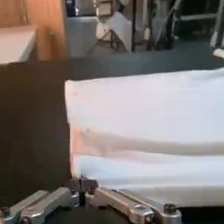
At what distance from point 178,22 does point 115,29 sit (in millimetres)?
1310

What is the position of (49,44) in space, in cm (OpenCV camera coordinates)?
(-29.8, -32.2, 117.8)

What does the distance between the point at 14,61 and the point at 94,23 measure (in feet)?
17.747

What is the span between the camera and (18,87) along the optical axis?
0.509 m

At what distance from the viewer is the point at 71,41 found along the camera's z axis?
14.290 feet

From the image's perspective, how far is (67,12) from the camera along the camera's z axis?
22.041ft

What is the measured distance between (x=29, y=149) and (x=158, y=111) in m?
0.205

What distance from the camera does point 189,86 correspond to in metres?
0.485

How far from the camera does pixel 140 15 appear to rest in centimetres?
360.4

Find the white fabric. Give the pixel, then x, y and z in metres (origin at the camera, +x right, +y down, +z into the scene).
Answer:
(191, 112), at (0.117, 0.002, 0.401)

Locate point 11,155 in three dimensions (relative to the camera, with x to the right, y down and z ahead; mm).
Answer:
(-132, 57, 311)

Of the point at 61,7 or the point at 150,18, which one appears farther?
the point at 150,18

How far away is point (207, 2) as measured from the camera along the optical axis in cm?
398.4

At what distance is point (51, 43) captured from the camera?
3.829ft

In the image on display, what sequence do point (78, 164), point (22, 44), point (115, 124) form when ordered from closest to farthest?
point (78, 164) < point (115, 124) < point (22, 44)

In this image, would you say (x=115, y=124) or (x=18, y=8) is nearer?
(x=115, y=124)

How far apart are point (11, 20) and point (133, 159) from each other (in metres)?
1.361

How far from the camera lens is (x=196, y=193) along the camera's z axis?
241mm
